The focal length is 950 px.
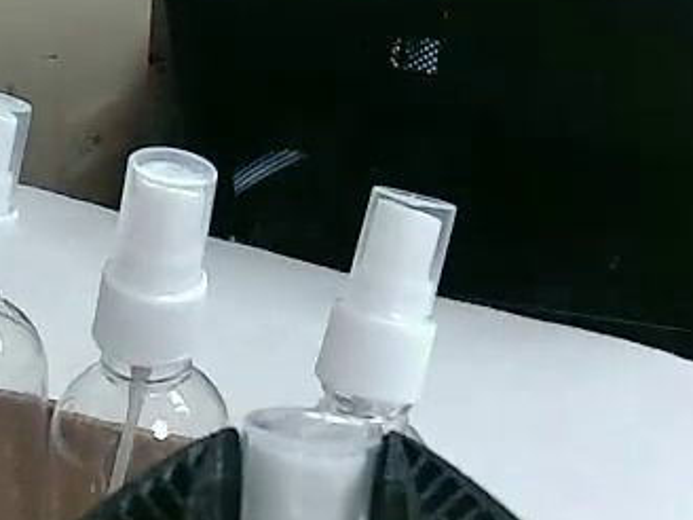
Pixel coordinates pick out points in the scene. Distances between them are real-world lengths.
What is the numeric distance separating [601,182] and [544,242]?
0.198ft

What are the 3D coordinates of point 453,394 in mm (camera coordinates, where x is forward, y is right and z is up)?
(356, 40, -51)

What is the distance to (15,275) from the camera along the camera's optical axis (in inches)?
15.44

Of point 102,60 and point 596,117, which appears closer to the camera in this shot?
point 596,117

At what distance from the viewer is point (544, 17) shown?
0.596 meters

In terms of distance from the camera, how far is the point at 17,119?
211 millimetres

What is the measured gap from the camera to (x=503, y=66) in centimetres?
62.2

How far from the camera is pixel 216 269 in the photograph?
418 mm

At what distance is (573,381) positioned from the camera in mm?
375

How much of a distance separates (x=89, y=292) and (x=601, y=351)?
212 millimetres

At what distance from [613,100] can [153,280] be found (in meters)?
0.483

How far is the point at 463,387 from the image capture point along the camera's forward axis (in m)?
0.362

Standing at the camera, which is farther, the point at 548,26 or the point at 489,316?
the point at 548,26

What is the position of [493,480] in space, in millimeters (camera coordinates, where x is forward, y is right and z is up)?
(317, 49, -74)

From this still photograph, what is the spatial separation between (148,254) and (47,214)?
0.273 m

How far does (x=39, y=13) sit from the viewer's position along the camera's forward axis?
119.8 cm

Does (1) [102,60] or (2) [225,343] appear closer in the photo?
(2) [225,343]

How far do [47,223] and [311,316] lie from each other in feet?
0.440

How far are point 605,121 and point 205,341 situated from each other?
36.0 cm

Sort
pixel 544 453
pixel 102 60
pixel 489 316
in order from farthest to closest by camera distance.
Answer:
pixel 102 60, pixel 489 316, pixel 544 453

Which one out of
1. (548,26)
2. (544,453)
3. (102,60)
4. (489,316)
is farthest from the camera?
(102,60)

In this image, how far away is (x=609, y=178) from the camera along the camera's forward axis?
645 millimetres

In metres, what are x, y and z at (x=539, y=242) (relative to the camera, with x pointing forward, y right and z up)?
(0.684, 0.139, 0.013)
